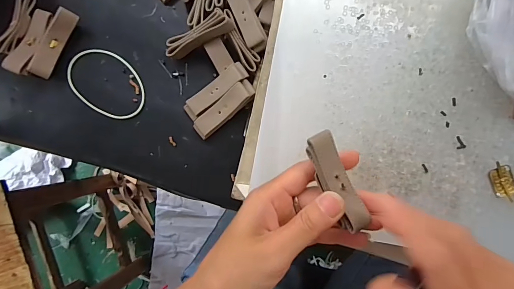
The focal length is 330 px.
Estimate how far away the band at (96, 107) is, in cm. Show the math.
Edge pixels: (68, 85), (143, 85)
Actual span: about 7.3 cm
Apparent span = 143 - 68 = 75 px
Depth = focal length * actual span / apparent span = 330 * 7.3 / 75 = 32.1 cm
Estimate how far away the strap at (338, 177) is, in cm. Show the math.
Edge pixels: (313, 135), (359, 230)
Actual span: about 7.0 cm
Apparent span = sqrt((359 - 313)^2 + (230 - 135)^2) = 106 px
Depth = focal length * actual span / apparent span = 330 * 7.0 / 106 = 21.8 cm
